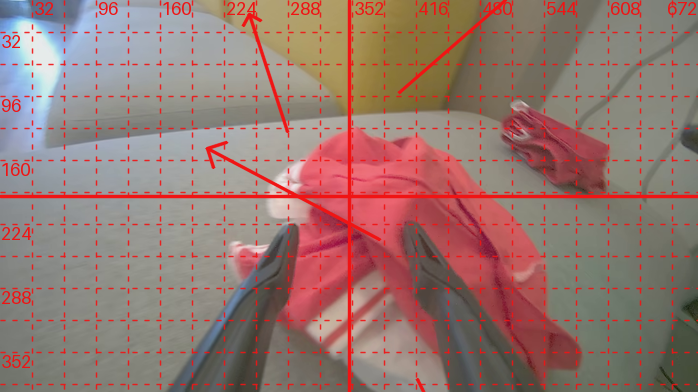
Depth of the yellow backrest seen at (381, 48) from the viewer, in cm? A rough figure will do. 58
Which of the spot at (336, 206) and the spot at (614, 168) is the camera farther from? spot at (614, 168)
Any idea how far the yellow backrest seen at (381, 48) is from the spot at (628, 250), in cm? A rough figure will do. 55
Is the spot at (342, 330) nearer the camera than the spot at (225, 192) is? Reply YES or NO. YES
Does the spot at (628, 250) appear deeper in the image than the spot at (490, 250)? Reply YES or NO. YES
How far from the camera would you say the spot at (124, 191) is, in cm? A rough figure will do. 22
